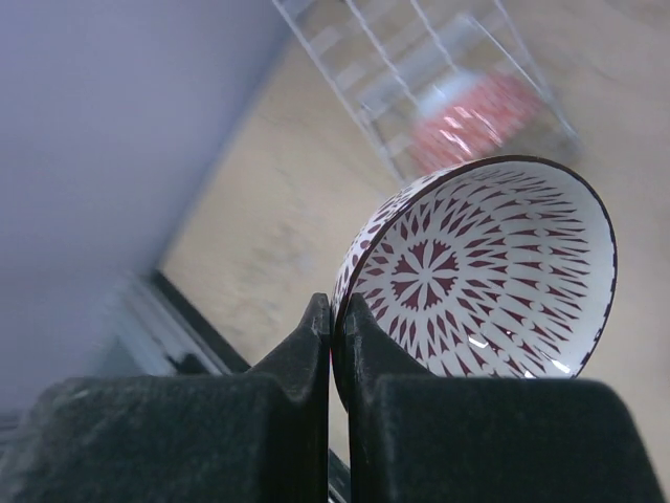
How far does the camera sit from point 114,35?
1.609ft

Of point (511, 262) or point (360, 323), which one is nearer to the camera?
point (360, 323)

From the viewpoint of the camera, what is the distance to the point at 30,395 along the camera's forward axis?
0.655 metres

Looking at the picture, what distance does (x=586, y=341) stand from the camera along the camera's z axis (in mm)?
168

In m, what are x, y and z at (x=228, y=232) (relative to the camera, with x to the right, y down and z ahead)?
(-0.163, -0.036, 0.591)

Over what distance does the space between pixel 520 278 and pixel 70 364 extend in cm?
74.4

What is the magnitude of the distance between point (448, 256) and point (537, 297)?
0.043m

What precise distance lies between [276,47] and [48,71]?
1.037 ft

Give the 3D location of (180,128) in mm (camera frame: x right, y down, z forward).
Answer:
(-239, -190, 605)

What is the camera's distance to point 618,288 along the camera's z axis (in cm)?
35.1

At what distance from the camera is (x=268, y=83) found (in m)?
0.619

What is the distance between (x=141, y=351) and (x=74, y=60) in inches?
15.83

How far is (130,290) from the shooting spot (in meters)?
0.665

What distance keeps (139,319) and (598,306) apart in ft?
2.091

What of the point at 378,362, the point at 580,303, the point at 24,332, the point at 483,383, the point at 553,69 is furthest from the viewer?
the point at 24,332

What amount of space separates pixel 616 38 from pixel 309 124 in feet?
1.163

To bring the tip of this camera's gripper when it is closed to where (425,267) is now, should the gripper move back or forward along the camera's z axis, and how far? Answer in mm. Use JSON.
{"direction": "forward", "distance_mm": 30}

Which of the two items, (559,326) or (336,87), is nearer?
(559,326)

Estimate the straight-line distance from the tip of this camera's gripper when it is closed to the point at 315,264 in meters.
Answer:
0.358

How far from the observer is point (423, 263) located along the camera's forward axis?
0.586 feet

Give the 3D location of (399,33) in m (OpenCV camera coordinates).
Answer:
(0.073, -0.286, 0.521)

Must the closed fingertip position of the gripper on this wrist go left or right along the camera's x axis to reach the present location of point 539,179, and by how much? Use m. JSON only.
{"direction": "right", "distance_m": 0.076}

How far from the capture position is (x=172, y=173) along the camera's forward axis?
0.633 metres

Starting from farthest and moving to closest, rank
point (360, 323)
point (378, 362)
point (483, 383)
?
point (360, 323) > point (378, 362) > point (483, 383)

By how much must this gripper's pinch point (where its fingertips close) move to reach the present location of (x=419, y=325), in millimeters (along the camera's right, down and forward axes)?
(35, 14, 32)

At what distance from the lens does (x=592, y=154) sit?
1.260ft

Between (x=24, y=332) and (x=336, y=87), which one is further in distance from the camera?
(x=24, y=332)
